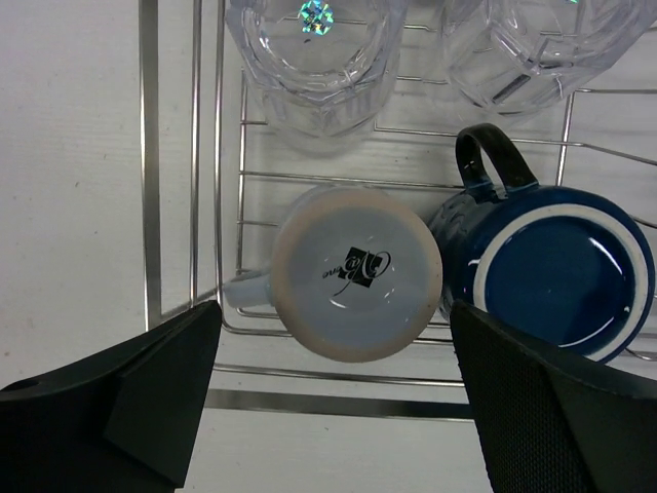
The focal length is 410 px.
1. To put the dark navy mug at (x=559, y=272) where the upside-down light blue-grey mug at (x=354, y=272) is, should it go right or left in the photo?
Left
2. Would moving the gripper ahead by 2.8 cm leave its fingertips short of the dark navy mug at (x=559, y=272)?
No
